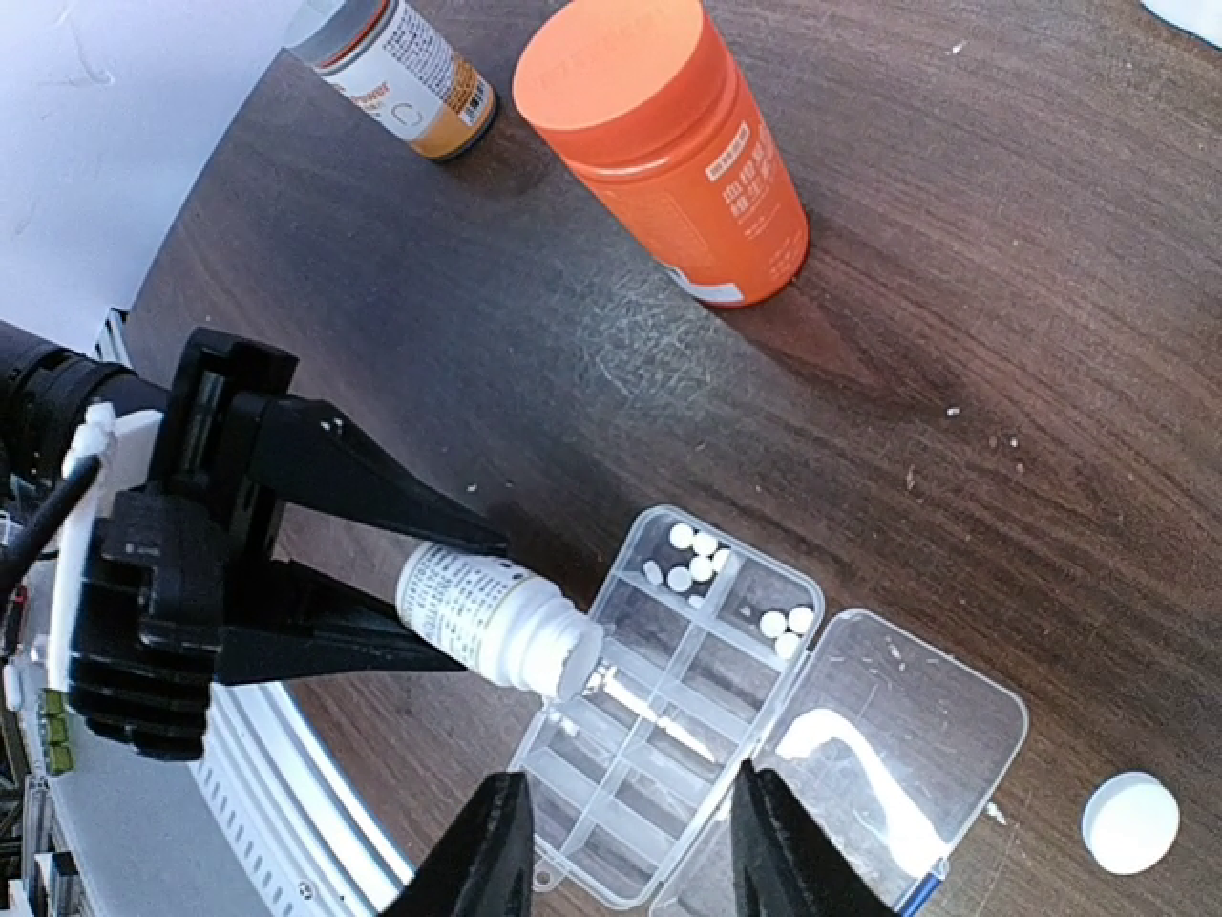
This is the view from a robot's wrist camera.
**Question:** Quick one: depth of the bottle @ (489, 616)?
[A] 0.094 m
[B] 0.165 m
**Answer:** B

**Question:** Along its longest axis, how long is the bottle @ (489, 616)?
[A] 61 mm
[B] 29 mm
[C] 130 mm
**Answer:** A

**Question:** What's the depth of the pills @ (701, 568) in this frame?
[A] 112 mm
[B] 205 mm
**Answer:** B

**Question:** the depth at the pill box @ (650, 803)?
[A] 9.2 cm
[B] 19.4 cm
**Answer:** B

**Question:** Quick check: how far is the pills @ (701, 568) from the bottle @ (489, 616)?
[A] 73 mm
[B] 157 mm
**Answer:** A

